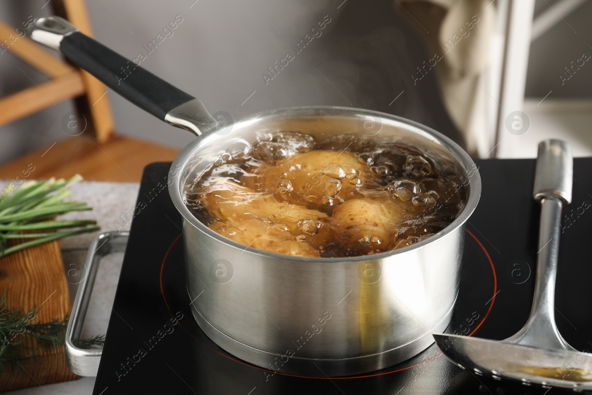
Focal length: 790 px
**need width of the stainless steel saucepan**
0.153 metres

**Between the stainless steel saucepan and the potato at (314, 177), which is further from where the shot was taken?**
The potato

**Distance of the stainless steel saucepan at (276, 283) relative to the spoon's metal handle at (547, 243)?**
0.185 metres

